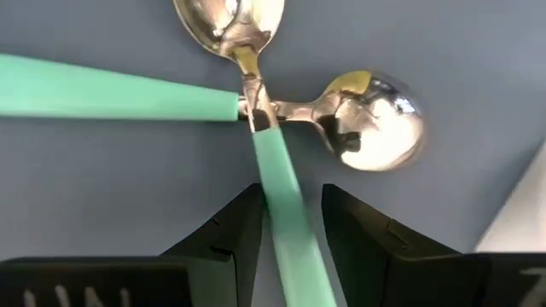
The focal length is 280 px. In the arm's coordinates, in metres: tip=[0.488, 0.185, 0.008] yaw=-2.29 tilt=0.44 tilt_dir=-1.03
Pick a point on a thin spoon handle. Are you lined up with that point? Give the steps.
Thin spoon handle: pixel (48, 89)
Where the gripper would land: (298, 200)
Error right in the picture: about -0.079 m
Error up in the picture: about 0.036 m
Picture right, in the arm's axes = (cos(yaw), sin(yaw)) = (cos(-2.29), sin(-2.29)) = (-0.659, -0.752)
Picture up, in the arm's axes = (-sin(yaw), cos(yaw)) = (0.752, -0.659)
Move = error right * picture right + error up * picture up = -0.079 * (-0.659, -0.752) + 0.036 * (0.752, -0.659) = (0.079, 0.036) m
Target = tip + move = (0.488, 0.185) + (0.079, 0.036) = (0.567, 0.221) m
Length of the move = sqrt(0.079^2 + 0.036^2) = 0.087 m
Lined up (within 0.02 m)? 0.087 >= 0.02, so no
